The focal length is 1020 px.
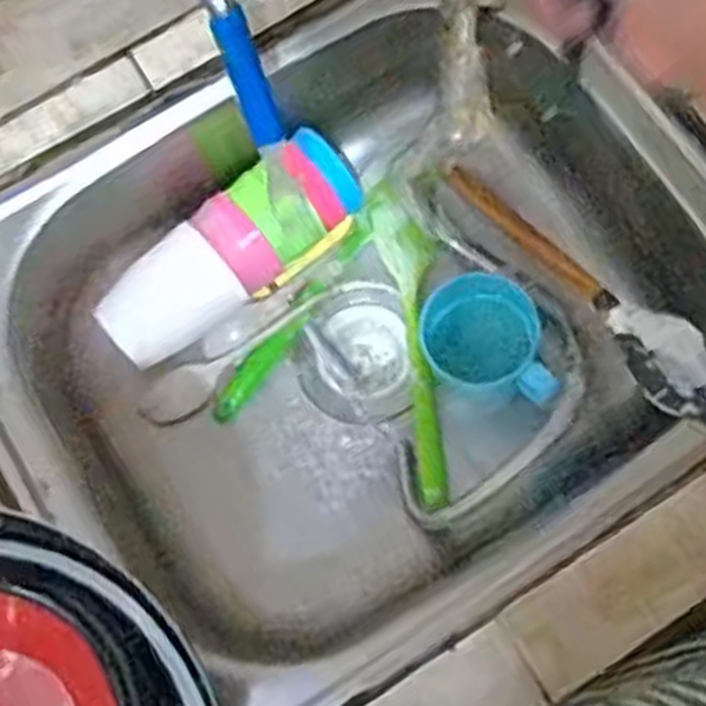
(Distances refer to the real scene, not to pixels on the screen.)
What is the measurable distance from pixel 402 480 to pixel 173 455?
0.167 m

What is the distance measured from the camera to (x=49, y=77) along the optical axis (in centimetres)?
66.0

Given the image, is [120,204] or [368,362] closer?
[120,204]

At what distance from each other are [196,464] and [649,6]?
481 mm

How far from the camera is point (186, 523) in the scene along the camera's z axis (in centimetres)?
73.4

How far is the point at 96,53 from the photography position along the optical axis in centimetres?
66.8

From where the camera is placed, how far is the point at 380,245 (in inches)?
30.96

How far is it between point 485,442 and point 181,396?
0.225m

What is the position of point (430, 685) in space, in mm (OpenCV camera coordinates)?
(42, 181, 575)

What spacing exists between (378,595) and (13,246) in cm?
35.5

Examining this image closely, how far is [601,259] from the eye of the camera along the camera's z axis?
0.763 m

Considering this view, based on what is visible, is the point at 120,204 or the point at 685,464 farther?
the point at 120,204

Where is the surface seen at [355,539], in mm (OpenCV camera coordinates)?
(1, 136, 761)

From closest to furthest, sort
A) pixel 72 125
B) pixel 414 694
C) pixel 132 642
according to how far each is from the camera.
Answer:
pixel 132 642 → pixel 414 694 → pixel 72 125

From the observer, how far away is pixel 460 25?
66.3 cm

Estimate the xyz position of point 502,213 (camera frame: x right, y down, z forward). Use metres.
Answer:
(0.110, -0.103, 0.747)

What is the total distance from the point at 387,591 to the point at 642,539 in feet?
0.749

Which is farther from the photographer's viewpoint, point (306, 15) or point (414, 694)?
point (306, 15)

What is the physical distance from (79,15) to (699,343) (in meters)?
0.441

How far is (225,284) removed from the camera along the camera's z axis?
0.778 m

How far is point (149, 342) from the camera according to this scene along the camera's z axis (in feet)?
2.476

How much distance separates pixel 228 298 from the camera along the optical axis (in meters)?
0.779

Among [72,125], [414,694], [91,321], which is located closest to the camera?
[414,694]
